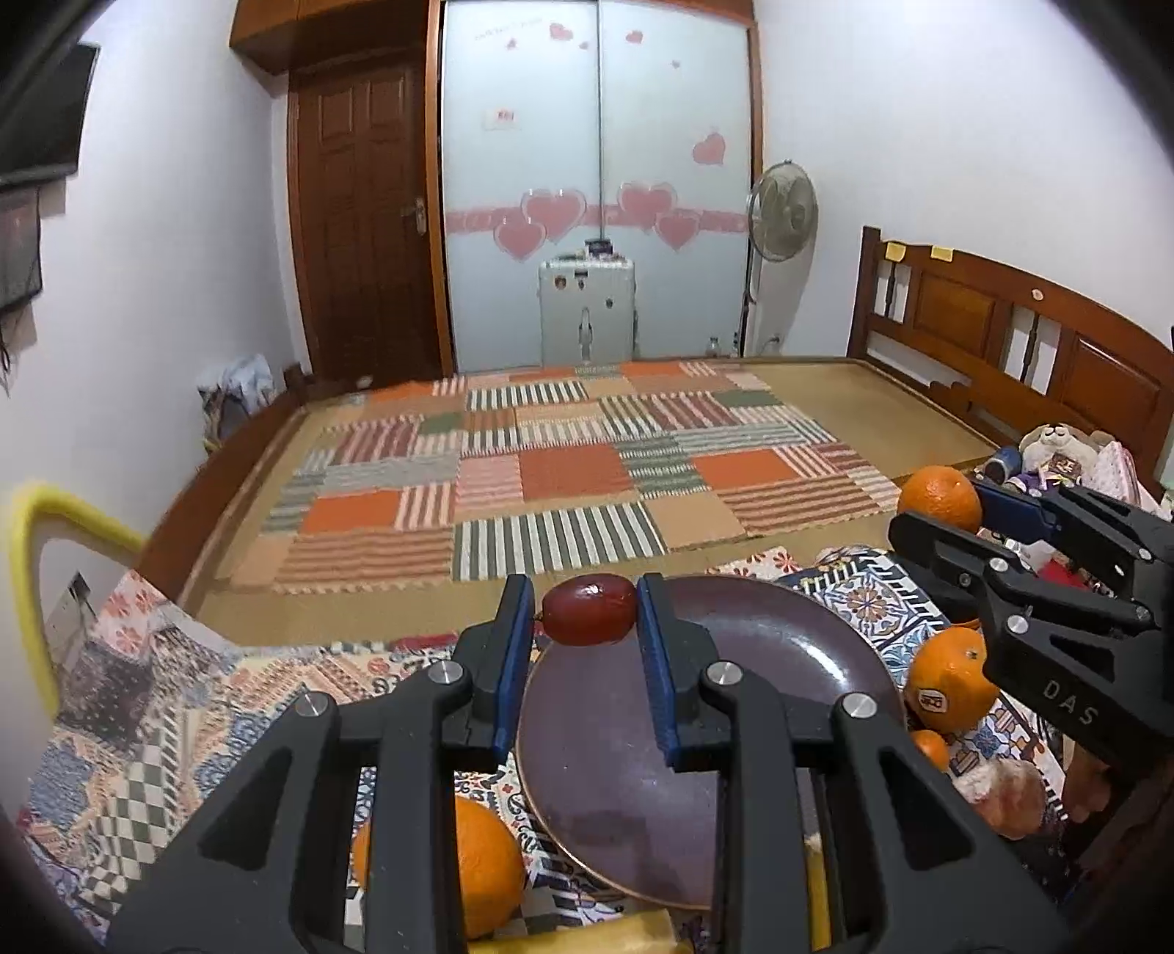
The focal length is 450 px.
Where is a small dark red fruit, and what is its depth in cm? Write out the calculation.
Location: (593, 607)
Edge pixels: (589, 574), (589, 645)
Apparent size = 645 - 574 = 71 px
True size ~ 1.9 cm
Depth = focal length * true size / apparent size = 450 * 1.9 / 71 = 12.0 cm
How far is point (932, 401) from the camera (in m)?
1.129
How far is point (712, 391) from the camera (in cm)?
110.8
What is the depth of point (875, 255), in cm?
122.6
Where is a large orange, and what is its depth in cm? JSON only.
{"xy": [935, 492], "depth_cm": 12.8}
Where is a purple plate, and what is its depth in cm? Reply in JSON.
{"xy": [637, 823], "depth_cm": 15.1}
